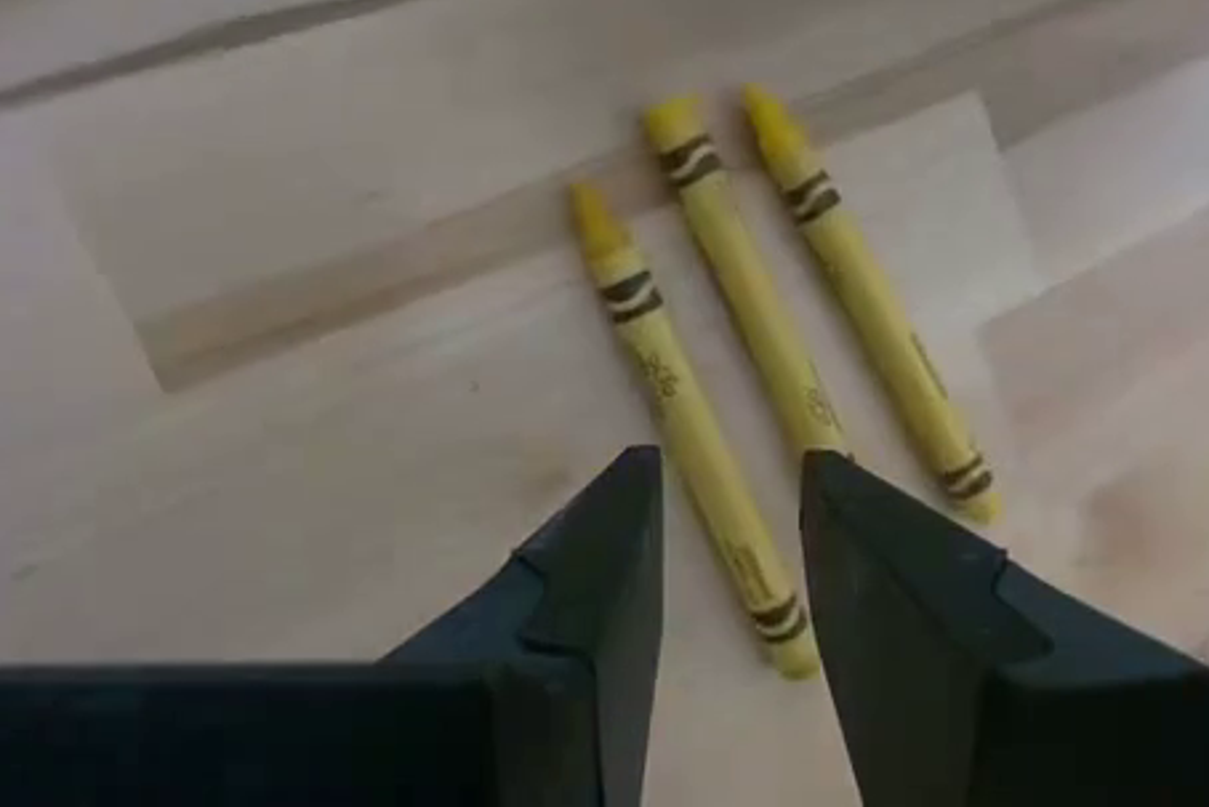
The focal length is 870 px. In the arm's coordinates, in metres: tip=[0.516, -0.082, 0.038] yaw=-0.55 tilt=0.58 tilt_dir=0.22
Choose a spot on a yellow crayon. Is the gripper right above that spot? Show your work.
Yellow crayon: pixel (707, 462)
Going straight down, the gripper lands at: (620, 458)
Offset right in the picture ≈ 0.013 m
Offset up in the picture ≈ 0.000 m
Picture right, in the arm's axes = (cos(yaw), sin(yaw)) = (cos(-0.55), sin(-0.55)) = (0.853, -0.523)
Picture up, in the arm's axes = (-sin(yaw), cos(yaw)) = (0.523, 0.853)
Move = offset right · picture right + offset up · picture up = 0.013 · (0.853, -0.523) + 0.000 · (0.523, 0.853) = (0.011, -0.007) m
New position = tip + move = (0.516, -0.082) + (0.011, -0.007) = (0.527, -0.089) m
Length of the move = √(0.011² + (-0.007)²) = 0.013 m
Lined up (within 0.02 m)? 0.013 < 0.02, so yes
